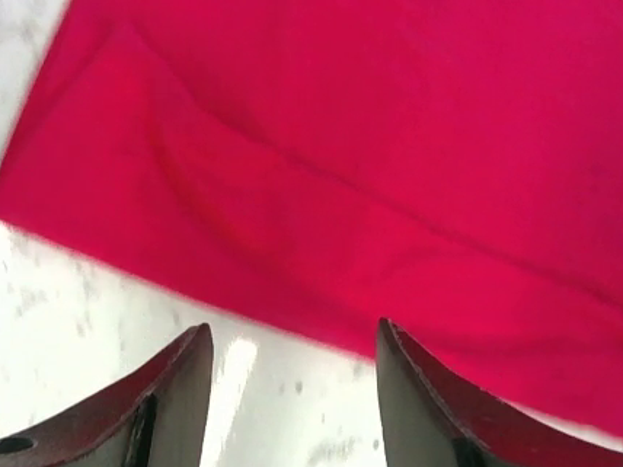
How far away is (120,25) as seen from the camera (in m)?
0.305

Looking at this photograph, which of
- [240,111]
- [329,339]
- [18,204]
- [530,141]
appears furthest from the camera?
[530,141]

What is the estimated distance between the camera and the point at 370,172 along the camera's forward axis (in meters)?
0.365

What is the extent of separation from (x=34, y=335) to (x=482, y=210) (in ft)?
0.964

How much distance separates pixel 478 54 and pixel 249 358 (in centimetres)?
25.5

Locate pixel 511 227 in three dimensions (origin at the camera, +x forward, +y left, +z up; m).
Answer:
(0.410, -0.143, 0.004)

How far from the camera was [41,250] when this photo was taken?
0.956 feet

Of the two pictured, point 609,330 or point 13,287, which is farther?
point 609,330

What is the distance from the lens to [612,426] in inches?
17.77

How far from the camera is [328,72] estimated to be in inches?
13.90

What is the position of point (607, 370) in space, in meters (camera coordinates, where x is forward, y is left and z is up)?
(0.448, -0.234, -0.109)

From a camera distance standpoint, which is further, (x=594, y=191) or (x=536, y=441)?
(x=594, y=191)

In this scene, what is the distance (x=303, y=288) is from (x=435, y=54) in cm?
17.9

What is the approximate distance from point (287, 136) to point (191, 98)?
6.0cm

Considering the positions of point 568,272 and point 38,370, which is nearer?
point 38,370

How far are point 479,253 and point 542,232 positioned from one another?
0.193 ft

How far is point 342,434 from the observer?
360 millimetres

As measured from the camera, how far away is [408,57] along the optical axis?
0.375 metres

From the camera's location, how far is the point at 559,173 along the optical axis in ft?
1.403

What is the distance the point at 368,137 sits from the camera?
36.4 centimetres

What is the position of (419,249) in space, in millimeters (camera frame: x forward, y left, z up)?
(380, -72, -11)

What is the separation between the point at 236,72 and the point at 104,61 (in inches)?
2.85

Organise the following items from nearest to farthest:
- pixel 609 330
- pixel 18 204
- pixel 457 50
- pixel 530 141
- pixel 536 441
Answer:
pixel 536 441 < pixel 18 204 < pixel 457 50 < pixel 530 141 < pixel 609 330
